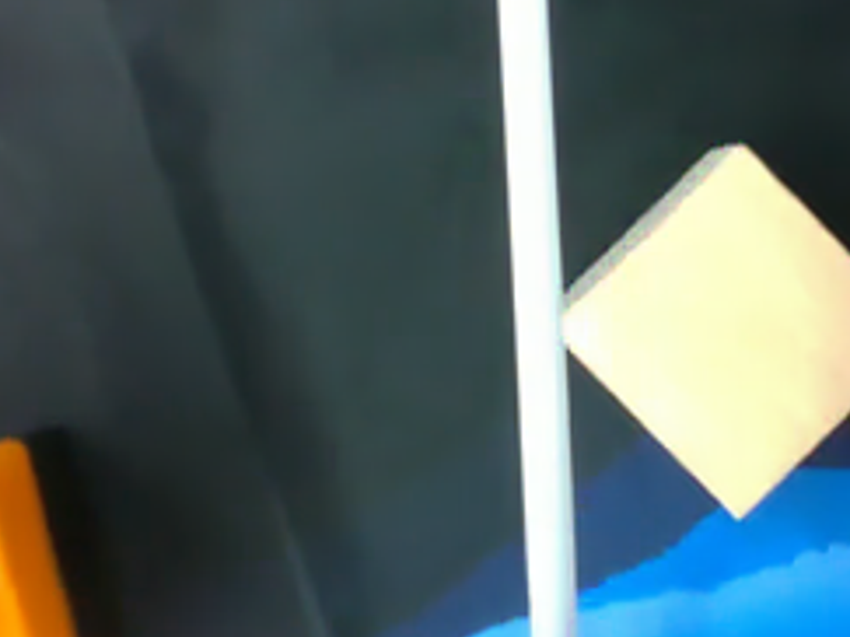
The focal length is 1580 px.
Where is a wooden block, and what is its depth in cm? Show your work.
Position in the image: (736, 330)
Edge pixels: (634, 226), (834, 427)
Span in pixels = √((834 − 634)² + (427 − 226)²) = 284 px
True span ≈ 6.3 cm
Distance = focal length × true span / span in pixels = 1580 × 6.3 / 284 = 35.0 cm
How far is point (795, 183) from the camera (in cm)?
40.3
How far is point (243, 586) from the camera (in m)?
0.400
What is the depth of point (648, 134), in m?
0.401
